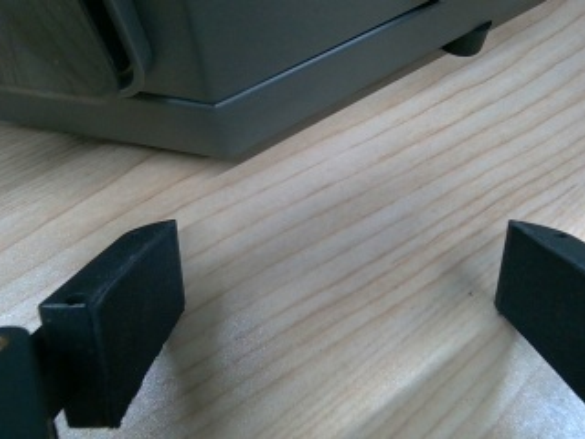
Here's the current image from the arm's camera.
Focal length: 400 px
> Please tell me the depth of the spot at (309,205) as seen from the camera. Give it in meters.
Its depth is about 0.147 meters.
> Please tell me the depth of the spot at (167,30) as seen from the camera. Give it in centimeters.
Around 10.3 centimeters.
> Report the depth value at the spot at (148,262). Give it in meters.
0.083 meters from the camera.
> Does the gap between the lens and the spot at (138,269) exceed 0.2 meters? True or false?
False
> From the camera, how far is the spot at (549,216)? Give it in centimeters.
About 14.1 centimeters from the camera.
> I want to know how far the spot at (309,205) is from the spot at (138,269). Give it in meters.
Straight line: 0.078 meters.
